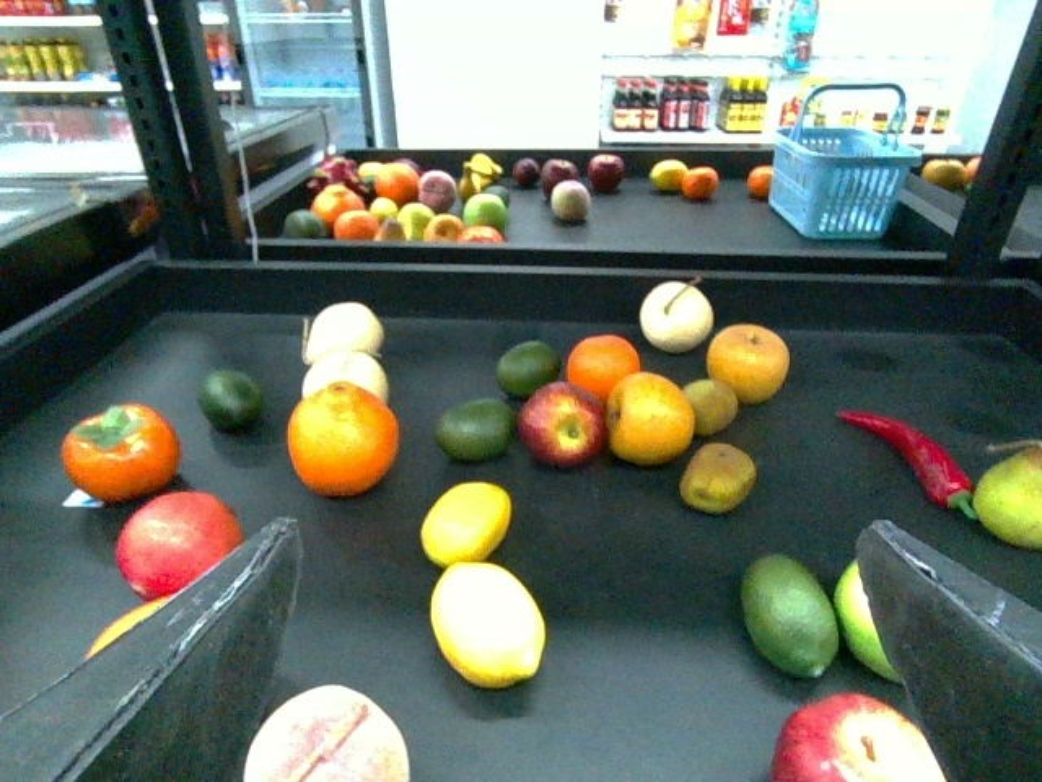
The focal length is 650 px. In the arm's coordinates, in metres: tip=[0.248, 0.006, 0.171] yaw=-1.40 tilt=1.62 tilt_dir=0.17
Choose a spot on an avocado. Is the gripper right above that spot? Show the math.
Avocado: at (790, 613)
Spot straight below the gripper: below the picture
Gap right in the picture ≈ 0.167 m
Gap up in the picture ≈ 0.247 m
Picture right, in the arm's axes = (cos(yaw), sin(yaw)) = (cos(-1.40), sin(-1.40)) = (0.170, -0.985)
Picture up, in the arm's axes = (-sin(yaw), cos(yaw)) = (0.985, 0.170)
Move = gap right × picture right + gap up × picture up = 0.167 × (0.170, -0.985) + 0.247 × (0.985, 0.170) = (0.272, -0.123) m
Target = tip + move = (0.248, 0.006) + (0.272, -0.123) = (0.520, -0.117) m
Length of the move = √(0.272² + (-0.123)²) = 0.299 m
Lined up (within 0.02 m)? 0.299 ≥ 0.02, so no
